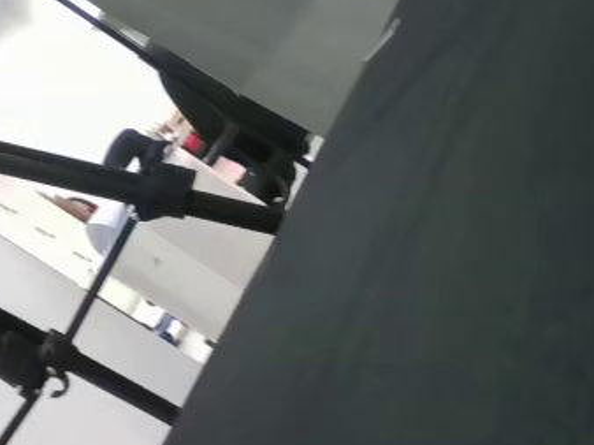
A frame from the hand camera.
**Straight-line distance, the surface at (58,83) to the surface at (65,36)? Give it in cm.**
37.1 cm

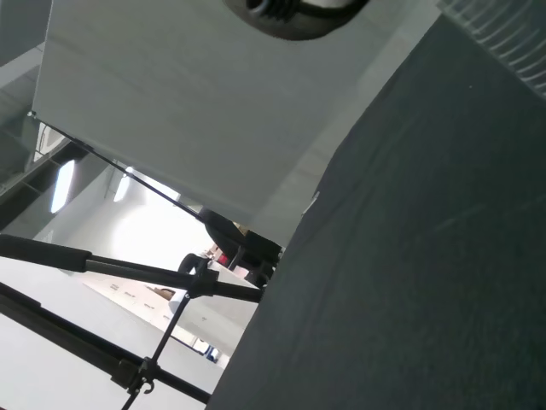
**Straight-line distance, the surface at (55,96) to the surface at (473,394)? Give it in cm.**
184.7 cm

